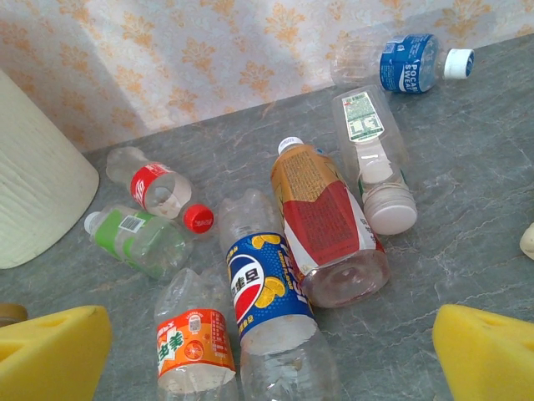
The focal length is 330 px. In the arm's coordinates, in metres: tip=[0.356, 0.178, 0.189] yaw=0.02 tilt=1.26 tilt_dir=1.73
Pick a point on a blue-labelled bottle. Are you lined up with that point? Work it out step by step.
Blue-labelled bottle: at (260, 292)
Spot straight below the gripper: below the picture
Gap right in the picture ≈ -0.055 m
Gap up in the picture ≈ 0.074 m
Picture right, in the arm's axes = (cos(yaw), sin(yaw)) = (cos(0.02), sin(0.02)) = (1.000, 0.020)
Picture up, in the arm's axes = (-sin(yaw), cos(yaw)) = (-0.020, 1.000)
Move = gap right × picture right + gap up × picture up = -0.055 × (1.000, 0.020) + 0.074 × (-0.020, 1.000) = (-0.056, 0.073) m
Target = tip + move = (0.356, 0.178) + (-0.056, 0.073) = (0.300, 0.251) m
Length of the move = √((-0.056)² + 0.073²) = 0.092 m
Lined up (within 0.02 m)? 0.092 ≥ 0.02, so no
